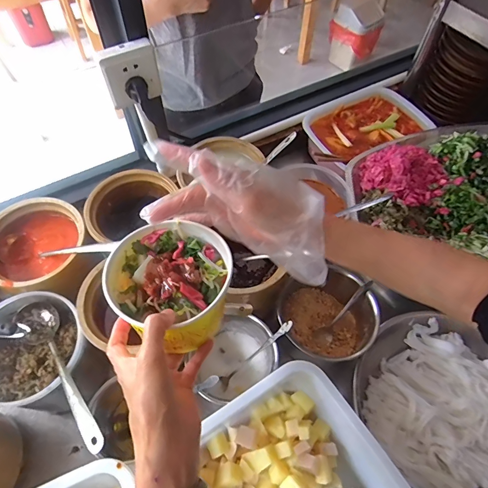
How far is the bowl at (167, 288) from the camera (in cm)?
37.7
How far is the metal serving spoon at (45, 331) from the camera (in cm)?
45.2
